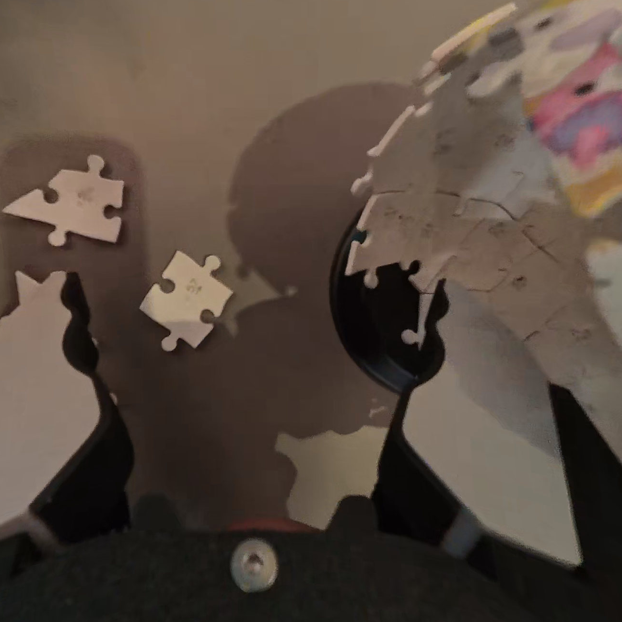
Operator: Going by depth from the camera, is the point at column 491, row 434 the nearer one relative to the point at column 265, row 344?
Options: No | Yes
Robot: Yes
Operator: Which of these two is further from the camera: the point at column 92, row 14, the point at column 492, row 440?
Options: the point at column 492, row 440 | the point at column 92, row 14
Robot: the point at column 92, row 14
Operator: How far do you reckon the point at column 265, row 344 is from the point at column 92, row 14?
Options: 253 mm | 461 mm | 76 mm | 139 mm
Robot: 139 mm
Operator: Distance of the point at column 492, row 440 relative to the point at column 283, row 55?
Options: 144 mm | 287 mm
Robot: 144 mm
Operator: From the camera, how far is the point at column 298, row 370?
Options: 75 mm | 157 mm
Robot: 157 mm
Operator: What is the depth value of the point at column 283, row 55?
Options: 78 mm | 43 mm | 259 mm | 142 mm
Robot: 142 mm
